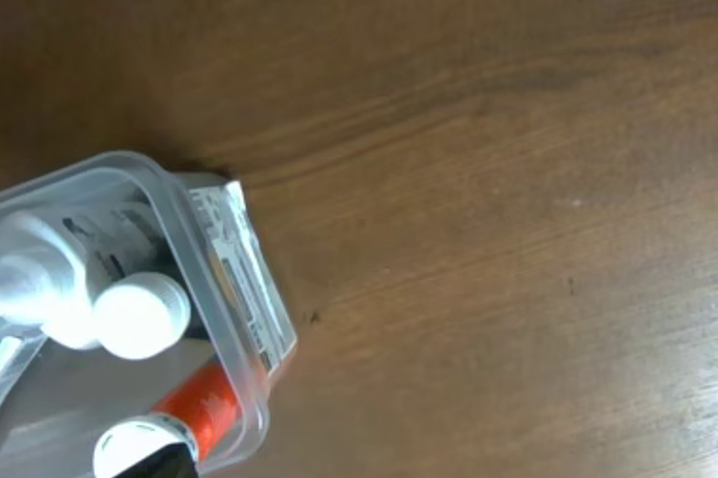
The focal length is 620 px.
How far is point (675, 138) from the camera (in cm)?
31.3
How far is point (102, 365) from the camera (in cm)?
35.1
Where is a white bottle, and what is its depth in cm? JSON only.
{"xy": [19, 290], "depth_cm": 21.4}
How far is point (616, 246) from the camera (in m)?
0.324
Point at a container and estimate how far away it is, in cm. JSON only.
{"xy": [82, 390], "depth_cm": 35.5}
